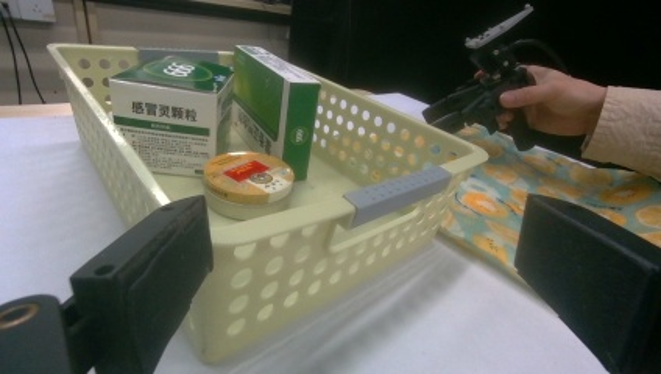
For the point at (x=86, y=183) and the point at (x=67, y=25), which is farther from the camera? the point at (x=67, y=25)
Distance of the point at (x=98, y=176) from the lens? 10.3 inches
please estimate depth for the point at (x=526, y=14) 15.5 inches
